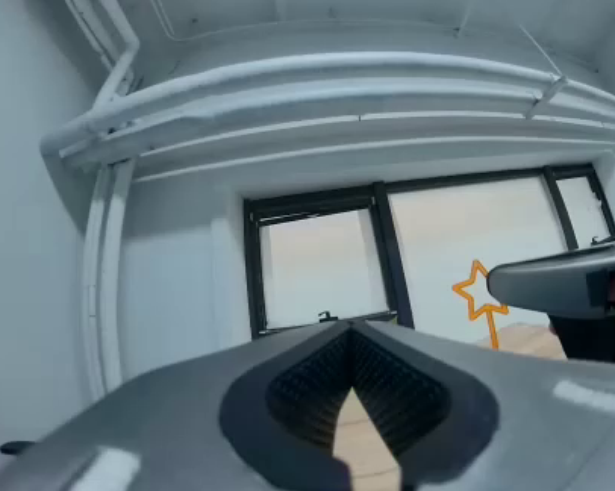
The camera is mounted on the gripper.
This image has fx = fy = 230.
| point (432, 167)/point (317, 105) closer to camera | point (317, 105) |
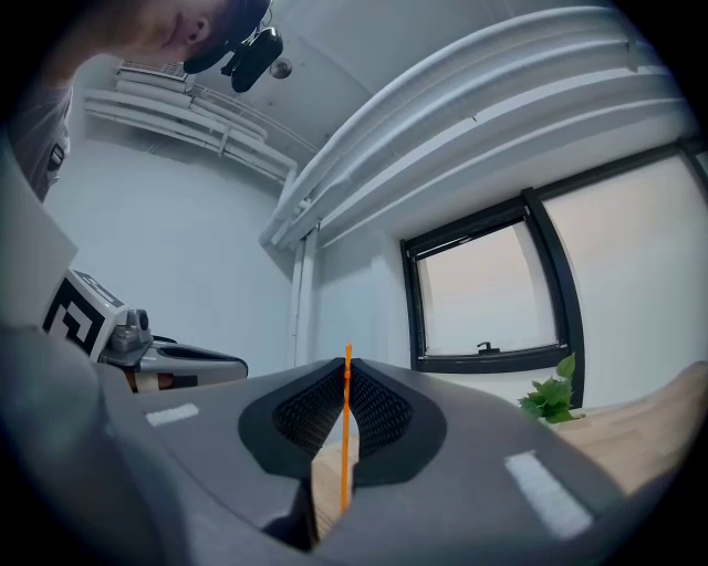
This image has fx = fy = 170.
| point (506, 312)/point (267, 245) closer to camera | point (506, 312) |
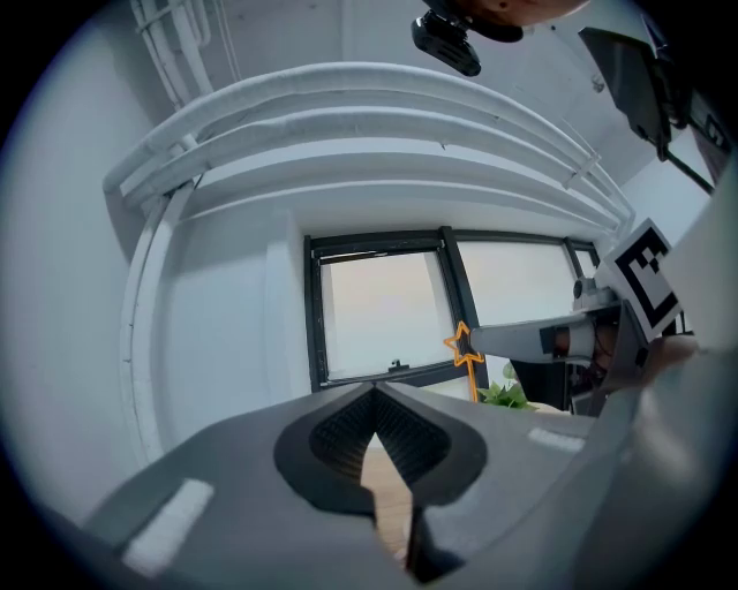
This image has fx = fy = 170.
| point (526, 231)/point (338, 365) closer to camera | point (338, 365) |
